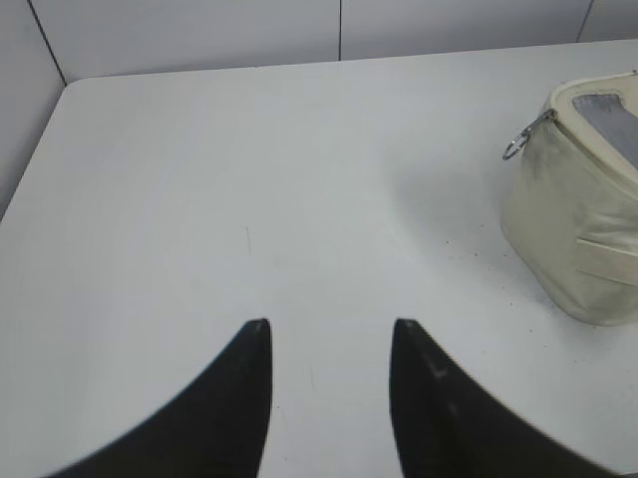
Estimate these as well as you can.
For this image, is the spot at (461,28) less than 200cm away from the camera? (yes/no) Yes.
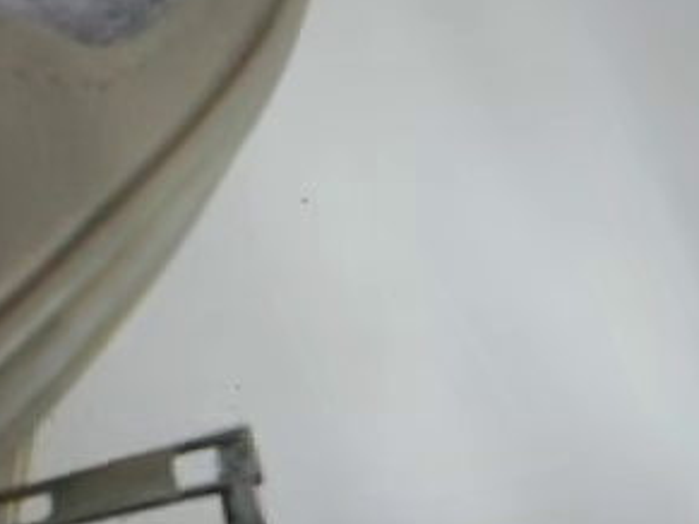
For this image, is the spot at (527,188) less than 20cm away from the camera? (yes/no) No.
